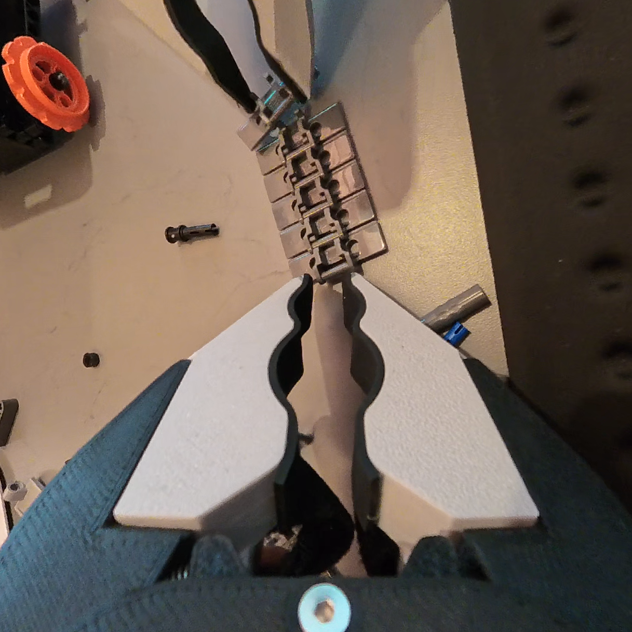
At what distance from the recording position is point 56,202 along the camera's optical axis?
0.770 feet

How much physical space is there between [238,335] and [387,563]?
100mm

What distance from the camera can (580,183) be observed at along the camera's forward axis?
0.343 feet

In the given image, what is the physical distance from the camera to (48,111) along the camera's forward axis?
200 mm

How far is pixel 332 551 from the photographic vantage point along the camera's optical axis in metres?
0.153

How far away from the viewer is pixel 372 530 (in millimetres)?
145

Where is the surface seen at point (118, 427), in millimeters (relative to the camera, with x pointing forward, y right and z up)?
(79, -37, -21)

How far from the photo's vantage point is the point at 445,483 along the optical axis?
2.63 inches

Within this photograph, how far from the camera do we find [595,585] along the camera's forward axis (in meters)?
0.053

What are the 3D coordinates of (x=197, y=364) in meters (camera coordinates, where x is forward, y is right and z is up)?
(0.094, -0.026, -0.011)

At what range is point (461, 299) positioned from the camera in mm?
130

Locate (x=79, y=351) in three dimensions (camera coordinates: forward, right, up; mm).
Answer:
(222, -123, -20)

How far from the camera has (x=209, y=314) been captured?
18.4 cm

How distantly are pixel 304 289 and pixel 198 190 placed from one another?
95 mm
